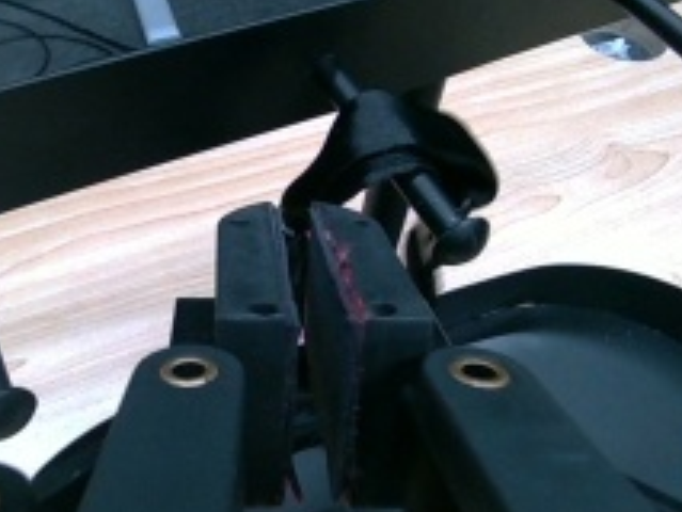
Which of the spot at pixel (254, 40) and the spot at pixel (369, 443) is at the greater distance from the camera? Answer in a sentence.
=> Ranking the spot at pixel (254, 40) and the spot at pixel (369, 443) by depth, the farther comes out as the spot at pixel (254, 40).
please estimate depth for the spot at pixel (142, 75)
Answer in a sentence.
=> The camera sees the spot at pixel (142, 75) at a depth of 9.8 centimeters.
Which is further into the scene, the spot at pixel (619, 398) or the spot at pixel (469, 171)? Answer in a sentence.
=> Between the spot at pixel (619, 398) and the spot at pixel (469, 171), the more distant from the lens is the spot at pixel (619, 398).
